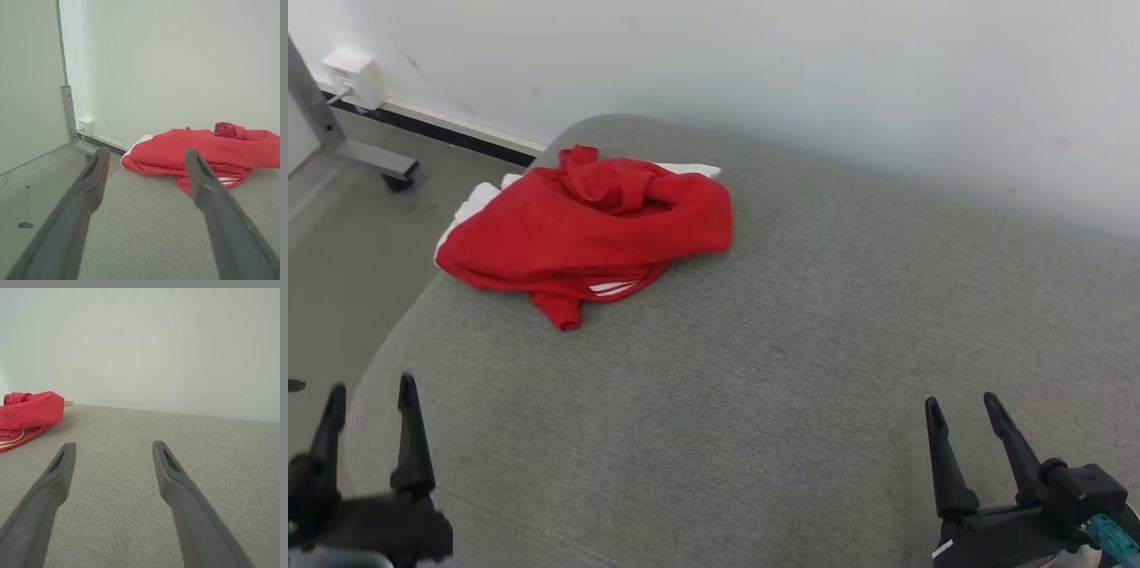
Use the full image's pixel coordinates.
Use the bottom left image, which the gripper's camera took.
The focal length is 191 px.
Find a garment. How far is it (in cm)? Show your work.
Position in the image: (11, 422)
Edges: (1, 405), (24, 443)
Span in the image = √((24 - 1)² + (443 - 405)²) = 44 px
Real span ≈ 8.1 cm
Depth = focal length · real span / span in the image = 191 · 8.1 / 44 = 35.2 cm
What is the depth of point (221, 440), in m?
0.279
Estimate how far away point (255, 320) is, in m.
0.397
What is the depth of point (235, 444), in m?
0.265
